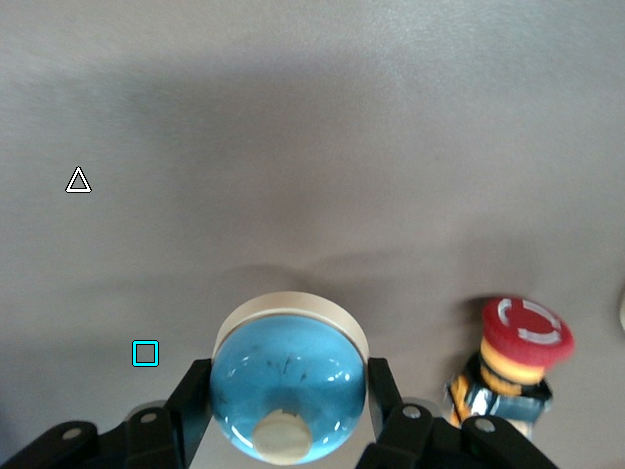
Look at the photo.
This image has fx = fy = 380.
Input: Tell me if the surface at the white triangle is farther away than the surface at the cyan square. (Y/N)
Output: N
